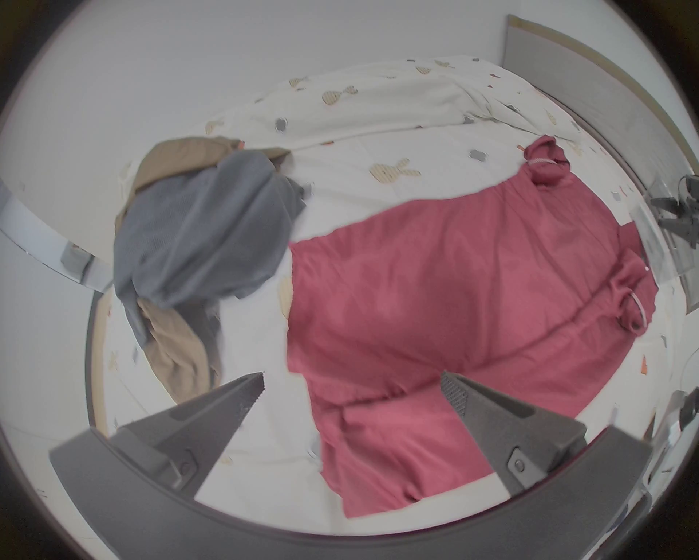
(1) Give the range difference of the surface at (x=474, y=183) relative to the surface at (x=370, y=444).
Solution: 11.0 cm
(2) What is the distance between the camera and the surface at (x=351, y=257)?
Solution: 22.2 cm
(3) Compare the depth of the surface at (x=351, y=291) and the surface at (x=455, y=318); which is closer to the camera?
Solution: The surface at (x=455, y=318)
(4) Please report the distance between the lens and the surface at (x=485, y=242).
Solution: 18.8 cm
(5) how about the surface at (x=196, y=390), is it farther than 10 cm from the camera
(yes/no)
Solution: Yes
